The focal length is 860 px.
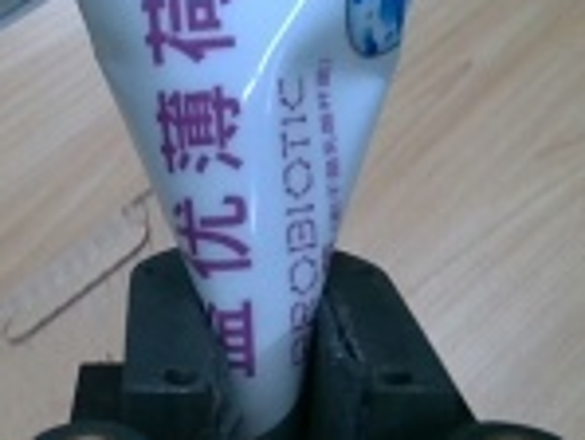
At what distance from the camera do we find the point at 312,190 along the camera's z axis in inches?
3.34

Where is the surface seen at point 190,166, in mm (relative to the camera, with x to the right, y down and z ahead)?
(-10, -5, 81)

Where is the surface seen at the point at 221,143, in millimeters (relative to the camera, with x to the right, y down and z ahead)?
(-7, -7, 79)

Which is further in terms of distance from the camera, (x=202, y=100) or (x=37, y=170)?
(x=37, y=170)

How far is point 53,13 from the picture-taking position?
0.439 meters

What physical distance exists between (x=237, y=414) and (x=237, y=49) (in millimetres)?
39

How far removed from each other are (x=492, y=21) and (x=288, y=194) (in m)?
0.399

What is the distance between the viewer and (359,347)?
0.277ft

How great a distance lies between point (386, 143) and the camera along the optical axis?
408 millimetres

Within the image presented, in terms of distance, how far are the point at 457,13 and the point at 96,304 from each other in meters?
0.282

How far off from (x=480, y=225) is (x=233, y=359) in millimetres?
310

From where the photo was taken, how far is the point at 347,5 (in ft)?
0.257

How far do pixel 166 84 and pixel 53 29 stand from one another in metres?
0.383

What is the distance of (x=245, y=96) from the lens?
7.8 centimetres

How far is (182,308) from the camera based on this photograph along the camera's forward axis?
0.090 m

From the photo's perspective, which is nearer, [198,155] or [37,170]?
[198,155]

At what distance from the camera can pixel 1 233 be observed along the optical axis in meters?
0.363

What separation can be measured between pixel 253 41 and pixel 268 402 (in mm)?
39

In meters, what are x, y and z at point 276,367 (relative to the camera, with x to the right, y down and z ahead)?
(-0.002, 0.016, 0.091)

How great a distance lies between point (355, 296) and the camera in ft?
0.311
